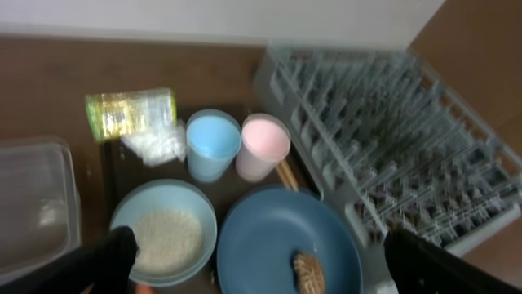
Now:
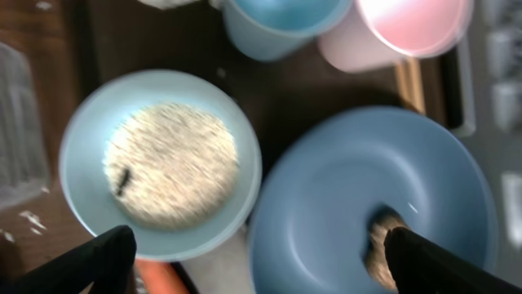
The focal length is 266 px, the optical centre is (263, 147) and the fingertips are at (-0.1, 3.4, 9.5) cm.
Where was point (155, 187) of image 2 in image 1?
[155, 256]
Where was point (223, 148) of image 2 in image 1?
[194, 229]
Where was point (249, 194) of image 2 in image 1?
[211, 244]
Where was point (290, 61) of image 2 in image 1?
[224, 179]
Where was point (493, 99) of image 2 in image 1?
[324, 177]
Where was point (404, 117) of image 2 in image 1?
[288, 193]
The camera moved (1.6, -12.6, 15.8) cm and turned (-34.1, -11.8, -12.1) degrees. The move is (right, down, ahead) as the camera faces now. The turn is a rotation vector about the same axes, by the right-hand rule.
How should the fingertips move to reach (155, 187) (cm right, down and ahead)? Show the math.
Same point in image 1: (155, 256)
Lens distortion: small
Without the rotation = (155, 256) rotated by (34.1, 11.8, 12.1) degrees = (216, 73)
Disparity in y = 73 - 187 = -114 px
Pixels from centre = 73 - 147 = -74 px
Depth = (focal length * move down - pixels from centre * move ahead) / disparity = (266 * (-12.6) - (-74) * 15.8) / (-114) = (-3351.6 - (-1169.2)) / (-114) = -2182.4 / (-114) = 19.1 cm
Right of the camera = (x - centre x) * depth / focal length = (155 - 263) * 19.1 / 266 = -7.8 cm
Down from the camera = (y - centre y) * depth / focal length = (187 - 147) * 19.1 / 266 = 2.9 cm
Offset = (right, down, depth) - fingertips = (-7.8, 2.9, 19.1) - (-0.1, 3.4, 9.5) = (-7.7, -0.5, 9.6) cm
Between the fingers? no
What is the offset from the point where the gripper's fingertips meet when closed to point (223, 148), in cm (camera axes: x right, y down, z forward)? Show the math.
Same point in image 1: (194, 229)
Lens distortion: small
Without the rotation = (194, 229) rotated by (34.1, 11.8, 12.1) degrees = (253, 56)
Disparity in y = 56 - 148 = -92 px
Pixels from centre = 56 - 147 = -91 px
Depth = (focal length * move down - pixels from centre * move ahead) / disparity = (266 * (-12.6) - (-91) * 15.8) / (-92) = (-3351.6 - (-1437.8)) / (-92) = -1913.8 / (-92) = 20.8 cm
Right of the camera = (x - centre x) * depth / focal length = (223 - 263) * 20.8 / 266 = -3.1 cm
Down from the camera = (y - centre y) * depth / focal length = (148 - 147) * 20.8 / 266 = 0.1 cm
Offset = (right, down, depth) - fingertips = (-3.1, 0.1, 20.8) - (-0.1, 3.4, 9.5) = (-3.0, -3.3, 11.3) cm
Between the fingers? no
